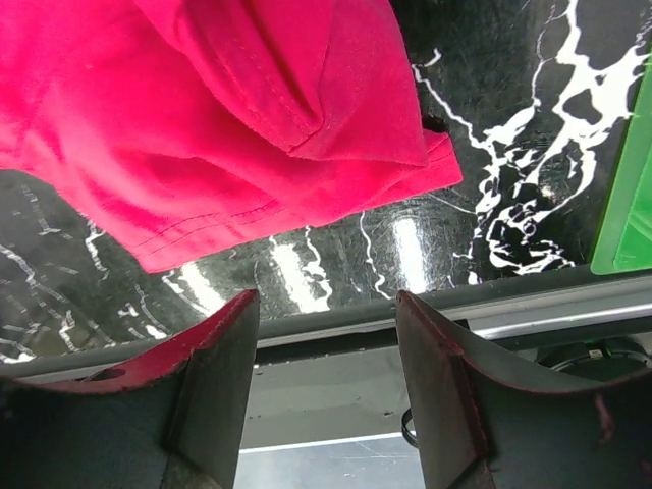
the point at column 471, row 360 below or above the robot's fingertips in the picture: Below.
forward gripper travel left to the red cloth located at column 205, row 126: 2.4 centimetres.
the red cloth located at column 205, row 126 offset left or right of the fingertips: 3.6 centimetres to the left.
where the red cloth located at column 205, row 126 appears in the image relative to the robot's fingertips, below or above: Above.
